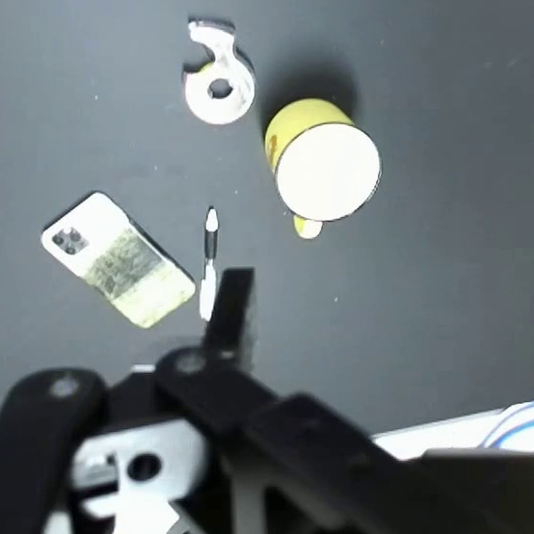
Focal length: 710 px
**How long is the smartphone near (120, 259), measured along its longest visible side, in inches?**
5.9 inches

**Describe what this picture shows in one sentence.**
A dark gripper reaches over a gray surface holding a yellow mug, a phone, a pen and a small tape dispenser.

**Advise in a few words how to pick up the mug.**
Grip it gently by the handle or rim.

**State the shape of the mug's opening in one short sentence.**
The mug's opening is round.

